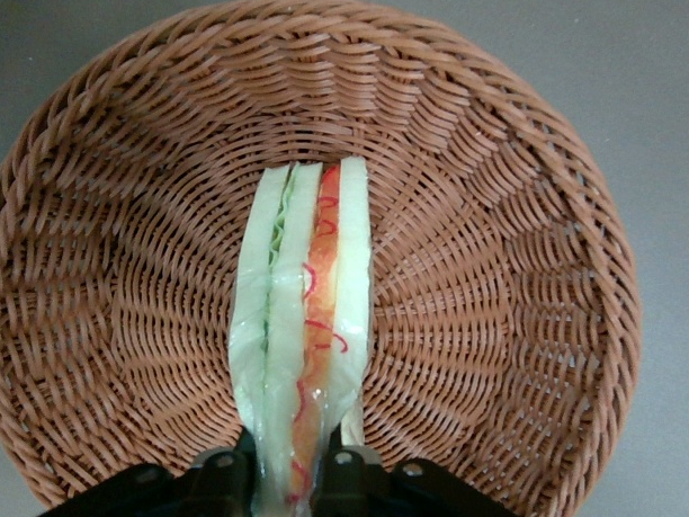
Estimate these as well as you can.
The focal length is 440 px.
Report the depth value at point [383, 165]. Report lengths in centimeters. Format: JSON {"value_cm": 21.3}
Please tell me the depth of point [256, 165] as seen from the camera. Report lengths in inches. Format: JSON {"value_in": 8.5}
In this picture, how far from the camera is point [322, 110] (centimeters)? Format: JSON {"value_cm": 20.8}
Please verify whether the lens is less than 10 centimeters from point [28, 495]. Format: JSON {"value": false}
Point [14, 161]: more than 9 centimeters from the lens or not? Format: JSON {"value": true}
